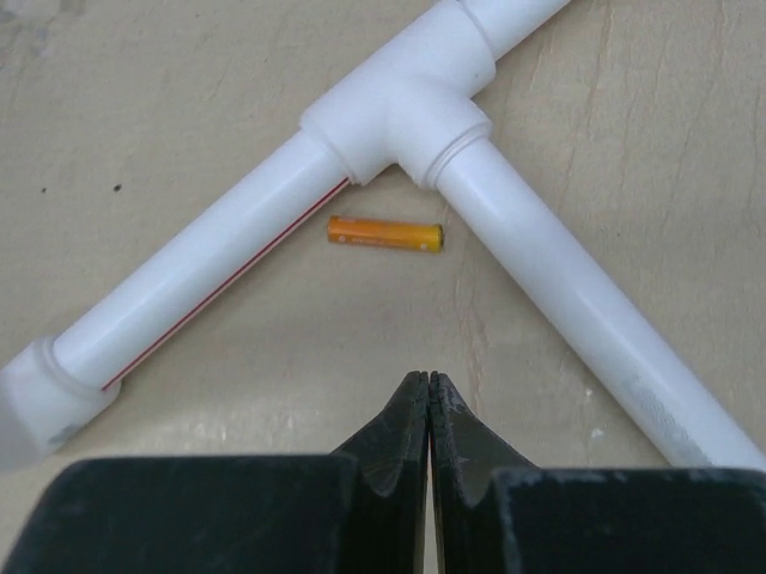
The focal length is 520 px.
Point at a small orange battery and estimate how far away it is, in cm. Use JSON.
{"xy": [357, 232], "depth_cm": 19.7}
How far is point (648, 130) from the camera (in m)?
0.202
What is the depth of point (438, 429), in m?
0.098
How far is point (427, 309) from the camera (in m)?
0.199
